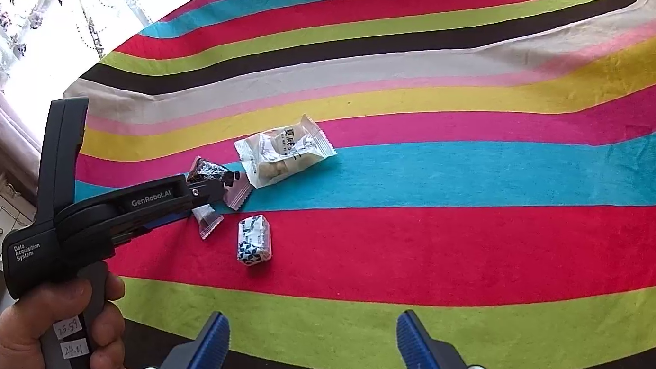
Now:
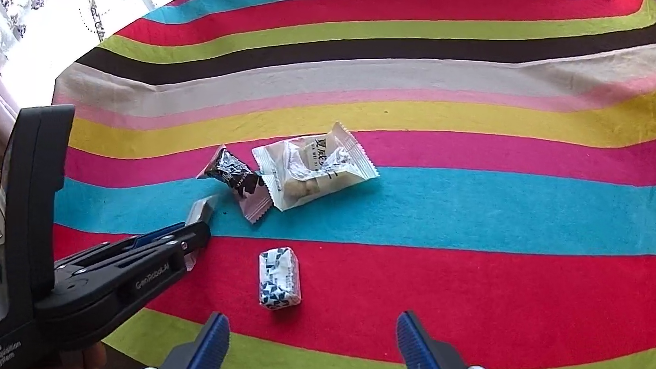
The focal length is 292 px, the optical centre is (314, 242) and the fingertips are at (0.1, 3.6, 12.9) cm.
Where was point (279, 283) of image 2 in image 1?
[252, 242]
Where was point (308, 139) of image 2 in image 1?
[279, 130]
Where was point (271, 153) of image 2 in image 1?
[250, 144]
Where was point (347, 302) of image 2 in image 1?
[308, 254]
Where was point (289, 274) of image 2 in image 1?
[261, 234]
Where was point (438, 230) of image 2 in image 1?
[385, 193]
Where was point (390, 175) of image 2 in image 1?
[346, 153]
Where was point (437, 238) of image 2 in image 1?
[384, 199]
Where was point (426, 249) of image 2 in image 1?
[374, 208]
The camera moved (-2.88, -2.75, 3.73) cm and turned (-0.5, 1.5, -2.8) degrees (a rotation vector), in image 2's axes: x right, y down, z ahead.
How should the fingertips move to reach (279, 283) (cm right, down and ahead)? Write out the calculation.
Same point in image 1: (252, 242)
Lens distortion: small
Corrected for the turn = (252, 242) rotated by (0.5, -1.5, 2.8) degrees = (244, 236)
Shift in y = 236 - 283 = -47 px
Pixels from centre = 236 - 242 = -6 px
Depth = (focal length × move down - pixels from centre × move ahead) / shift = (292 × (-2.75) - (-6) × 3.73) / (-47) = (-803 - (-22.38)) / (-47) = -780.62 / (-47) = 16.6 cm
Right of the camera = (x - centre x) × depth / focal length = (279 - 314) × 16.6 / 292 = -2.0 cm
Down from the camera = (y - centre y) × depth / focal length = (283 - 242) × 16.6 / 292 = 2.3 cm
From the fingertips = (right, down, depth) - fingertips = (-2.0, 2.3, 16.6) - (0.1, 3.6, 12.9) = (-2.1, -1.3, 3.7) cm
Between the fingers? no
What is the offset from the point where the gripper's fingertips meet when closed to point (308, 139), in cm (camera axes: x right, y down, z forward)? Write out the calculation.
Same point in image 1: (279, 130)
Lens distortion: too large to triangulate
Depth by eye ≈ 20.8 cm
Right of the camera ≈ -0.4 cm
Down from the camera ≈ -7.7 cm
From the fingertips = (right, down, depth) - fingertips = (-0.4, -7.7, 20.8) - (0.1, 3.6, 12.9) = (-0.5, -11.3, 7.9) cm
Between the fingers? no
